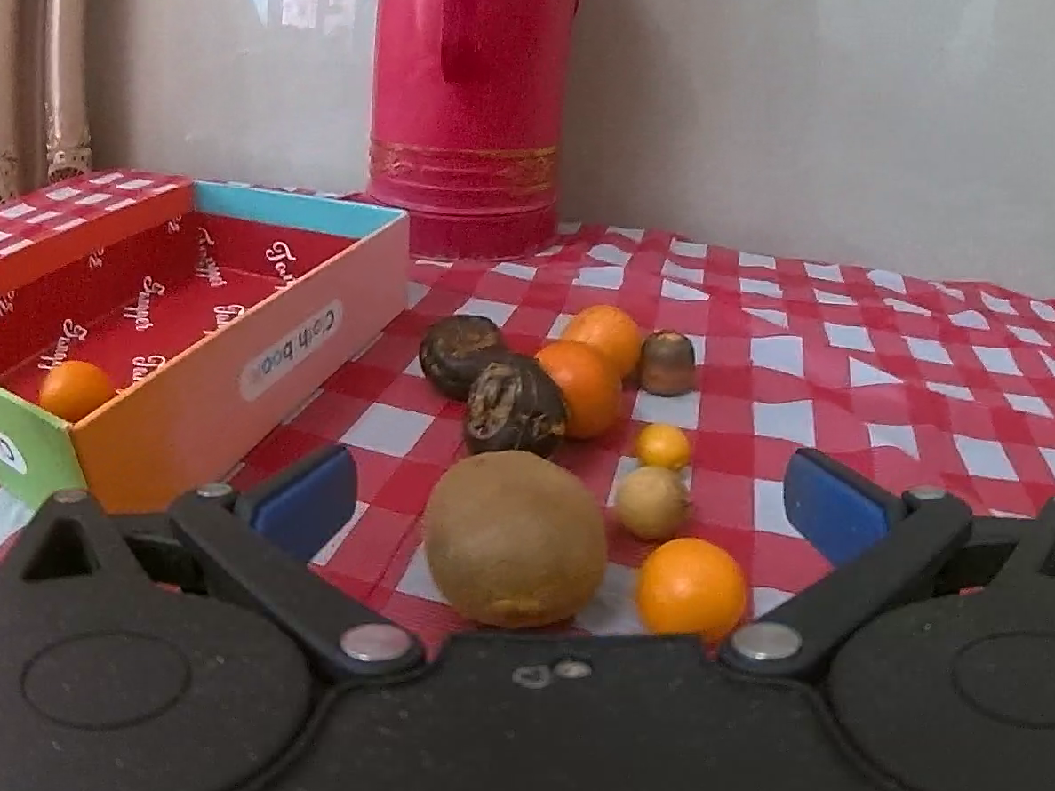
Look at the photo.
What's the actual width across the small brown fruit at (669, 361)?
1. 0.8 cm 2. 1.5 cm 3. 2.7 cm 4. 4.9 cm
3
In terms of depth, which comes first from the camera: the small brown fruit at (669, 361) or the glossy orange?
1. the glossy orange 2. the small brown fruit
1
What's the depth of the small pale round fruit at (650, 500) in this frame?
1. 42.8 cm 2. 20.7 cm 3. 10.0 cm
2
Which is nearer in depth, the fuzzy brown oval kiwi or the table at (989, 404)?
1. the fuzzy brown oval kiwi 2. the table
1
